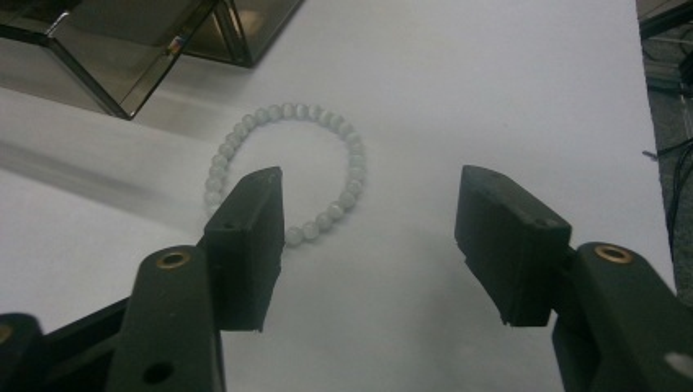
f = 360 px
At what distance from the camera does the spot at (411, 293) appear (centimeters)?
11.0 centimeters

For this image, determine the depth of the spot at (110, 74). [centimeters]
10.0 centimeters

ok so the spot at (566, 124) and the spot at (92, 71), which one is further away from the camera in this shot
the spot at (566, 124)

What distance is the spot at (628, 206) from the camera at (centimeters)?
12.3 centimeters

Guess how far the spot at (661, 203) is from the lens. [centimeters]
12.3 centimeters

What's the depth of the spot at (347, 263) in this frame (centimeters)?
11.6 centimeters

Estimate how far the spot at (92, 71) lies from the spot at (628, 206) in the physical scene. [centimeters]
17.4 centimeters

